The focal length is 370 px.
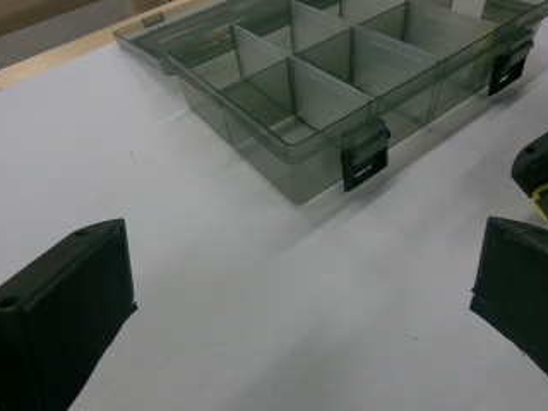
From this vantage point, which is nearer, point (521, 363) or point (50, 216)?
point (521, 363)

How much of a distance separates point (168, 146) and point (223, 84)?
6.8 centimetres

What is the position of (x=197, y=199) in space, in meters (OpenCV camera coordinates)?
(-0.042, -0.003, 0.203)

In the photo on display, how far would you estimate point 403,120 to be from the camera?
0.20 meters

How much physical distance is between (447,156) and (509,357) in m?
0.11

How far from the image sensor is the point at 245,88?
20.2 cm

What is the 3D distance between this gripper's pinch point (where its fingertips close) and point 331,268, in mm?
60

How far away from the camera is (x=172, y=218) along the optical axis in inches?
7.74

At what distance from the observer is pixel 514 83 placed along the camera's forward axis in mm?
240

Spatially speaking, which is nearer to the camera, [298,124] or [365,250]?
[365,250]

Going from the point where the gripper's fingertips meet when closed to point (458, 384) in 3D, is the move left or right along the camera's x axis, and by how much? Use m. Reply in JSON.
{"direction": "right", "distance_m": 0.055}

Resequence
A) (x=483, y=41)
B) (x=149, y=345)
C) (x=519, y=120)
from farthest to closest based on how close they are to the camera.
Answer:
(x=519, y=120) > (x=483, y=41) > (x=149, y=345)

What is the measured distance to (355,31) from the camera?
221 mm

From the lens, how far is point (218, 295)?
164 millimetres

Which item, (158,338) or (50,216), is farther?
(50,216)

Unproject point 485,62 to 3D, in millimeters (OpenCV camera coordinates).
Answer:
(120, -81, 209)

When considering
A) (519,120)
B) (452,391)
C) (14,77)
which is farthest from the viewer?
(14,77)

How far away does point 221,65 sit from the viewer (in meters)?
0.26

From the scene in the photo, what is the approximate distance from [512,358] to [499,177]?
94 millimetres

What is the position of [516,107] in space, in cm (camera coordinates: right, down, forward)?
(14.7, -6.0, 22.4)

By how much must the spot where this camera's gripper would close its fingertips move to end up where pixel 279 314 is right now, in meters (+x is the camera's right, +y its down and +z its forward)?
(-0.008, 0.039, 0.042)

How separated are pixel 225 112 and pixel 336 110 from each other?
0.06 metres

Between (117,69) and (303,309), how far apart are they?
0.27 metres

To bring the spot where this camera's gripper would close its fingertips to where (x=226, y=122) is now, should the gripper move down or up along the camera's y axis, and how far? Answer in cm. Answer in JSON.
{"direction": "up", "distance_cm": 5.3}

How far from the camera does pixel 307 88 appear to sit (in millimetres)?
209

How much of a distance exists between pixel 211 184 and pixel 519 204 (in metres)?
0.16

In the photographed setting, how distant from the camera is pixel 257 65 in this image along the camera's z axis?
0.24 m
